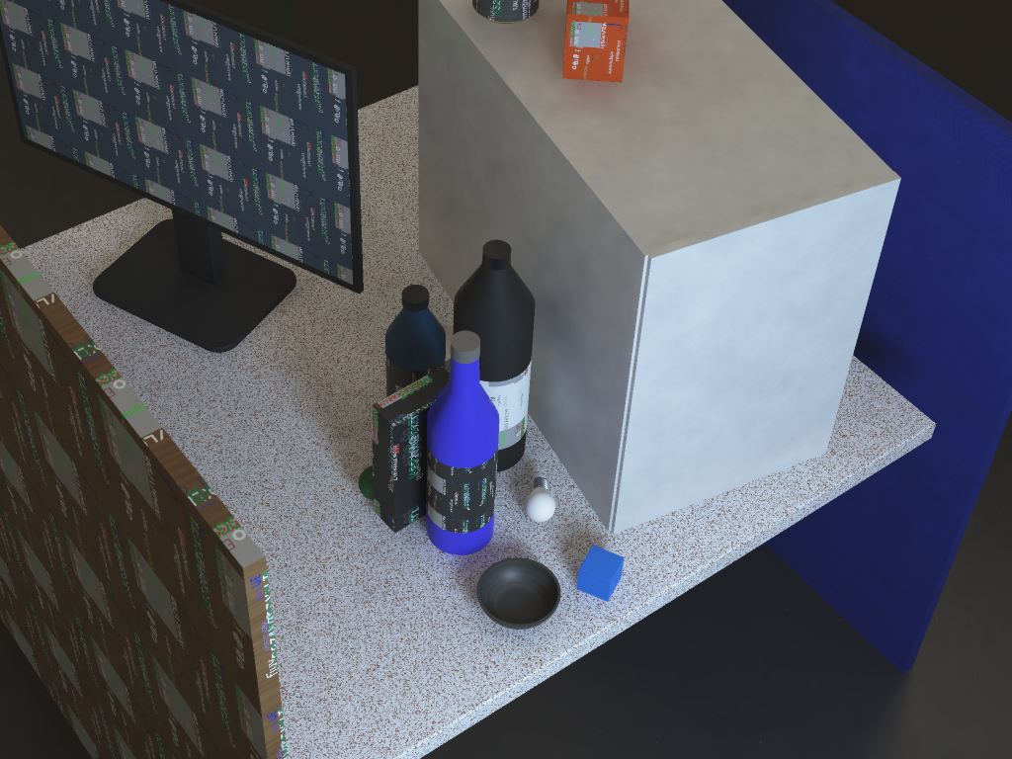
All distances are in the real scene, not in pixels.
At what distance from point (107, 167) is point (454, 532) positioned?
2.158 feet

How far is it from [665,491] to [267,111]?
613 millimetres

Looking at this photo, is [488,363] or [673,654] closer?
[488,363]

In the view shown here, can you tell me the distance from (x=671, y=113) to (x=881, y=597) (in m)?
1.059

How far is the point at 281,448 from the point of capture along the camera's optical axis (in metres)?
1.947

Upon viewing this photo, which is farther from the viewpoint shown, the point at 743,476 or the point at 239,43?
the point at 743,476

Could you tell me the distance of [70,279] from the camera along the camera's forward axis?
6.985 ft

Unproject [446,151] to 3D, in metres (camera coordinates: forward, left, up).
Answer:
(1.979, 0.071, 0.272)

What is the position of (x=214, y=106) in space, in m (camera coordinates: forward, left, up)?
(1.872, 0.328, 0.308)

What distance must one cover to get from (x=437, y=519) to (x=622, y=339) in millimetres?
306

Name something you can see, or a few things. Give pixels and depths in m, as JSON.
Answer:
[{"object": "bowl", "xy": [519, 593], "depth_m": 1.812}, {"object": "cube", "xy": [600, 573], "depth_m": 1.793}]

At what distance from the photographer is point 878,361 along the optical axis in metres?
2.267

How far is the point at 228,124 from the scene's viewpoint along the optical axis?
1.879 m

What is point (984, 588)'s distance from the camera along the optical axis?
8.721 feet

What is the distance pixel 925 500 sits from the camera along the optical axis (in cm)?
231.2

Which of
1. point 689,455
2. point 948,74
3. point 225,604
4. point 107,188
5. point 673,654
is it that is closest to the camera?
point 225,604

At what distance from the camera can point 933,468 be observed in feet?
7.442

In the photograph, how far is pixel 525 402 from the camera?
74.04 inches
